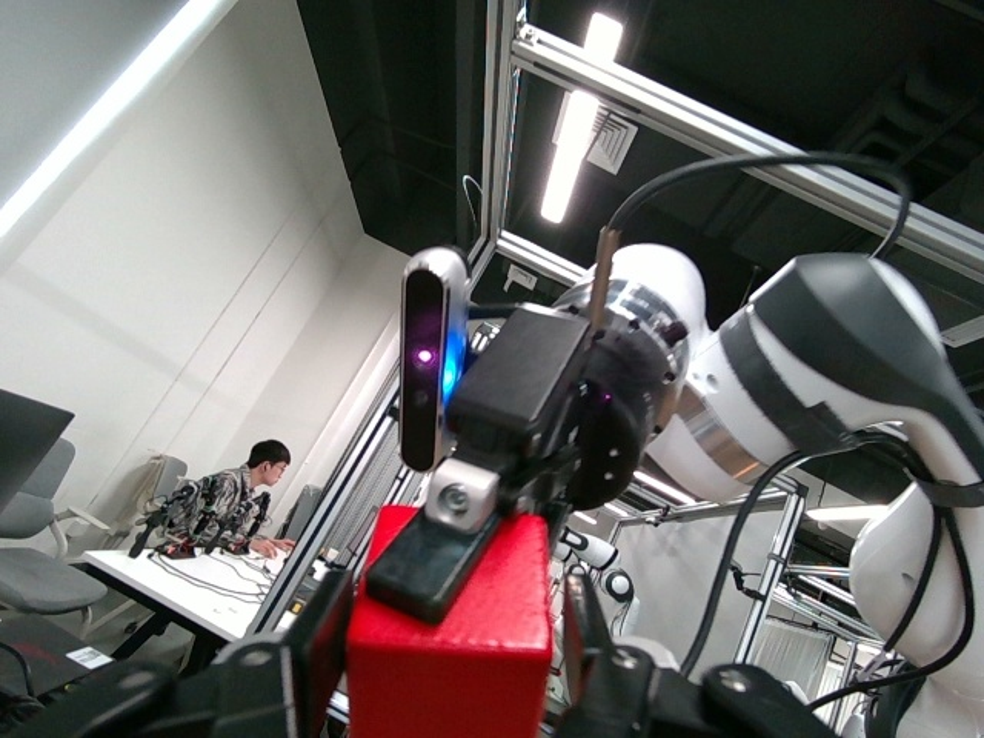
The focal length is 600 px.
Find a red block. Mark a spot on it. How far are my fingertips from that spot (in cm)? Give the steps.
Where the fingertips would meet: pixel (459, 600), depth ≈ 16.4 cm
Red block: pixel (466, 675), depth ≈ 12.5 cm
Forward = object depth - fingertip depth = 12.5 - 16.4 = -3.9 cm
Right of the fingertips ≈ 0.4 cm
Down from the fingertips ≈ 0.1 cm
Total distance = √(forward² + right² + down²) = √((-3.9)² + 0.4² + 0.1²) = 3.9 cm
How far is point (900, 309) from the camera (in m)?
0.324
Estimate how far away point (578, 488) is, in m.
0.276
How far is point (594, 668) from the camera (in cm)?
11.1
